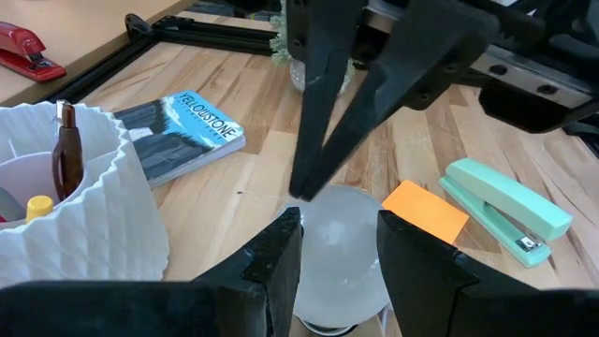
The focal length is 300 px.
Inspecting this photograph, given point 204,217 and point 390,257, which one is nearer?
point 390,257

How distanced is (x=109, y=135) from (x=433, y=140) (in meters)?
0.368

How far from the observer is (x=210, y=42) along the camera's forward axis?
22.22 inches

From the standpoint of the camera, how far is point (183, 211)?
0.294 meters

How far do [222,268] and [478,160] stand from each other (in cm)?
40.1

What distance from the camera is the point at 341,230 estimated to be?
0.393 ft

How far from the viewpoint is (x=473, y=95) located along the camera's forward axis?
505 millimetres

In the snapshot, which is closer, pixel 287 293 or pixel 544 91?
pixel 287 293

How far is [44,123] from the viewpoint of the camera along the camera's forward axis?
20.2 centimetres

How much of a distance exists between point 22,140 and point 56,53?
0.409m

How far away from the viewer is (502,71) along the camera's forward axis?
0.390 ft

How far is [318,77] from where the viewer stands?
10.2cm

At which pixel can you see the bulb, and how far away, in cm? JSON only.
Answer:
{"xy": [342, 245], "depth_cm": 11.8}

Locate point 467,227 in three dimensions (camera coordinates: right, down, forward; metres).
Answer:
(0.167, 0.056, 0.304)

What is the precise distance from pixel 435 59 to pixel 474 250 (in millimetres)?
248

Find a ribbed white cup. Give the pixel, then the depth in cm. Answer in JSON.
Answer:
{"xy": [112, 220], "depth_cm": 16.8}

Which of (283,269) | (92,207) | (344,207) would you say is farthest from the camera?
(92,207)

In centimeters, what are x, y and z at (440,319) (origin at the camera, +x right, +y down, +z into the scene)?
(2.9, 3.1, 6.3)

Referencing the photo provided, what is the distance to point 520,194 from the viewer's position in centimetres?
27.8
